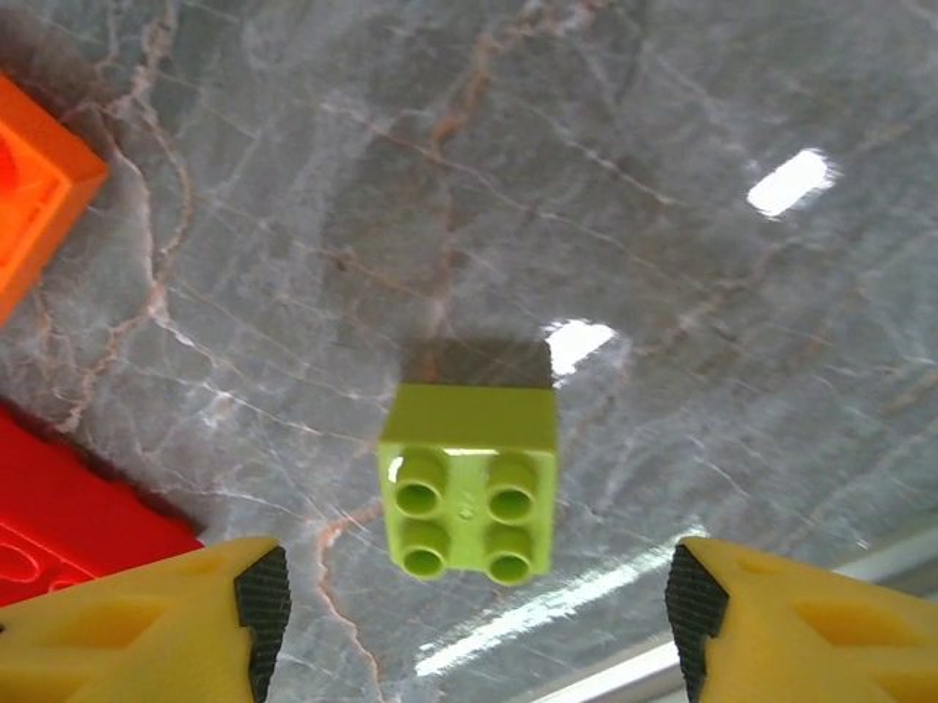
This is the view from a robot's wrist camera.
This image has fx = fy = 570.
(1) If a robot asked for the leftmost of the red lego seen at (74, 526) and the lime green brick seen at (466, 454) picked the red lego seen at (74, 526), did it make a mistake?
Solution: no
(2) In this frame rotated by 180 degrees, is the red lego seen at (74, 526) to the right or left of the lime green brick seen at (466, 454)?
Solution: right
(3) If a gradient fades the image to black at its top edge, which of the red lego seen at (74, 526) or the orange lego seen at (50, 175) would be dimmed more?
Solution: the orange lego
